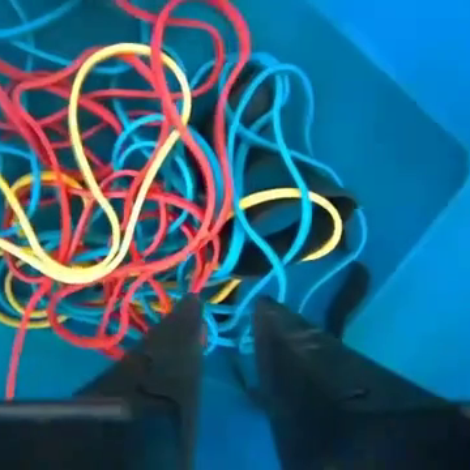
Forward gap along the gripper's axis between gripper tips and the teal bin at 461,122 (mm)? 94 mm
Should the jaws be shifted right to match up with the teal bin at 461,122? Yes
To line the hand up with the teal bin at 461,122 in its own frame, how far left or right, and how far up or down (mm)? Right by 108 mm, up by 41 mm
